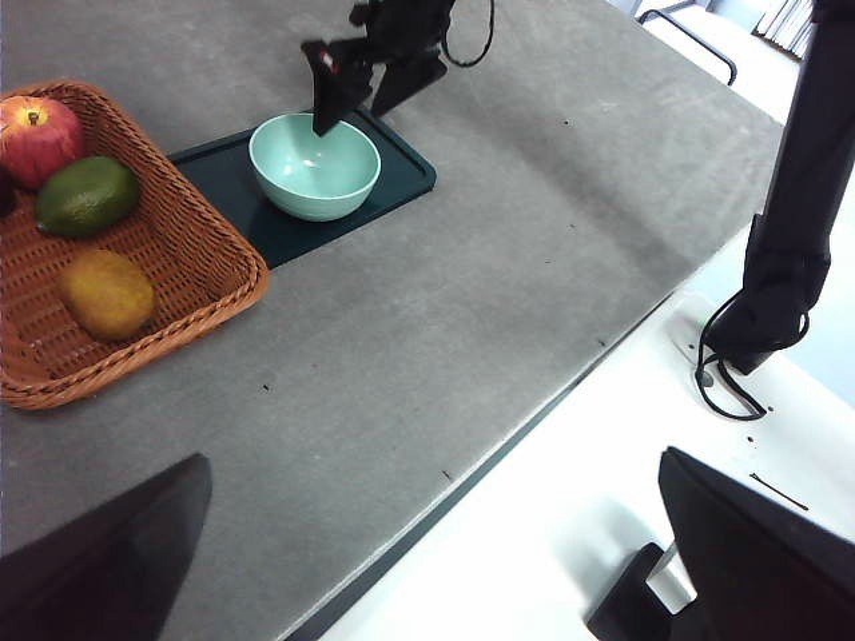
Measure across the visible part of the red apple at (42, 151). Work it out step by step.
True size ≈ 7.1 cm
Endpoints: (42, 98), (42, 184)
Size in the image = 184 - 98 = 86 px
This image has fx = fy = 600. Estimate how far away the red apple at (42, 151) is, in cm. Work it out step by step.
Depth = focal length * true size / size in the image = 600 * 7.1 / 86 = 49.5 cm
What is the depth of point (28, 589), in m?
0.076
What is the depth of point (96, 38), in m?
0.677
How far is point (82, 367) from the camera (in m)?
0.443
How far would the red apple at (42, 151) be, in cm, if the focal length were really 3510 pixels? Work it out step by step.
Depth = focal length * true size / size in the image = 3510 * 7.1 / 86 = 289.8 cm
